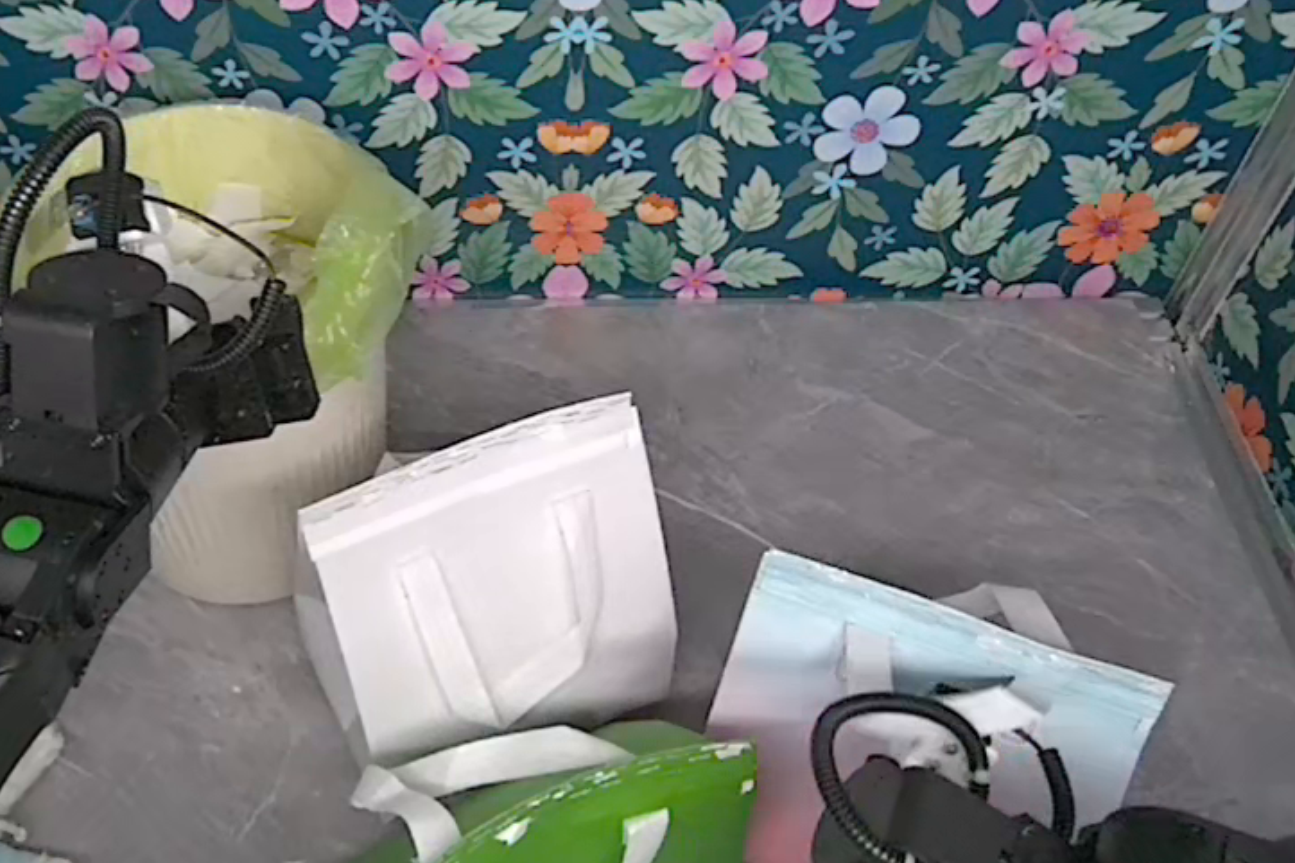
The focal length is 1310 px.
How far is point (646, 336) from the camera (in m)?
1.221
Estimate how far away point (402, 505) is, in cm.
80.4
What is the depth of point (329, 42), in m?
1.055
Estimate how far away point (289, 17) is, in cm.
103.4
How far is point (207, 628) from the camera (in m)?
1.019
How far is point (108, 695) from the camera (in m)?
0.986
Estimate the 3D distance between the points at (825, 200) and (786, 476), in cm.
25.8
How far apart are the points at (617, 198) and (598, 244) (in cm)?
5.3
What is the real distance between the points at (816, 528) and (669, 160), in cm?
34.1
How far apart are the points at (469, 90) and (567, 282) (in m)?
0.228
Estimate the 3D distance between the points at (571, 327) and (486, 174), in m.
0.168
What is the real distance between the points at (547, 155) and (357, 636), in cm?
50.8
